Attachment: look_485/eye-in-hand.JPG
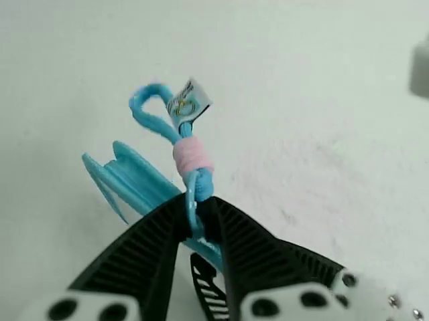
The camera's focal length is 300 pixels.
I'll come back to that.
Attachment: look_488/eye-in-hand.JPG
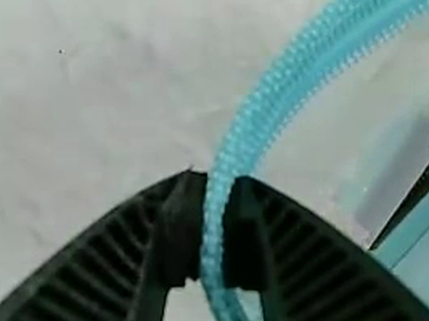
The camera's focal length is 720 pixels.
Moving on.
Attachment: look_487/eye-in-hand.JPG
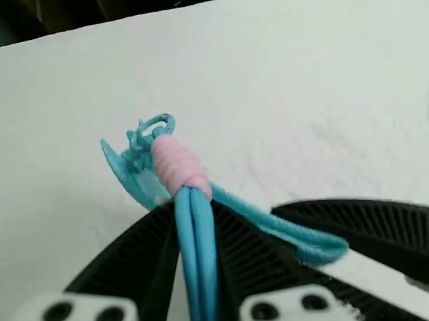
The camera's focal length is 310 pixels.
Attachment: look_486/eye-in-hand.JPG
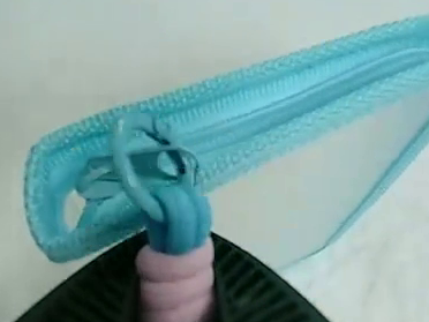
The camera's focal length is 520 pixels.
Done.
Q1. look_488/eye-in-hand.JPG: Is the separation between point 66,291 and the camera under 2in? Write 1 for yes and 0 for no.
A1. 0

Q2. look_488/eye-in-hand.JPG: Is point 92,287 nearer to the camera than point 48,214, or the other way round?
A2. point 92,287

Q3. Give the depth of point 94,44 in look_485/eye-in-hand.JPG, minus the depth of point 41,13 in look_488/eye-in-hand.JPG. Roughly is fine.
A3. 4in

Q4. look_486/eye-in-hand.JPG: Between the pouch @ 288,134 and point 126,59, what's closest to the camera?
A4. the pouch @ 288,134

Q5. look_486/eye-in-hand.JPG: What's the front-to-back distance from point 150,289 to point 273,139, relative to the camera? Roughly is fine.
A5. 1in

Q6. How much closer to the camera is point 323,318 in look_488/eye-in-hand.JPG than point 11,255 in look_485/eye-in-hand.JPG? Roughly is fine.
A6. 9in

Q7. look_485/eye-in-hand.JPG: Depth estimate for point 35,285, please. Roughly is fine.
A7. 13in

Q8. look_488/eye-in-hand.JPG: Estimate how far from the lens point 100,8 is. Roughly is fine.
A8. 13in

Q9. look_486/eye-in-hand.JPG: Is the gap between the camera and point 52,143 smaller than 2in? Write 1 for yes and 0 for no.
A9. 0

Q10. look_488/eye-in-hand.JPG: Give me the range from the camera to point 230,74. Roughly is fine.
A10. 12in

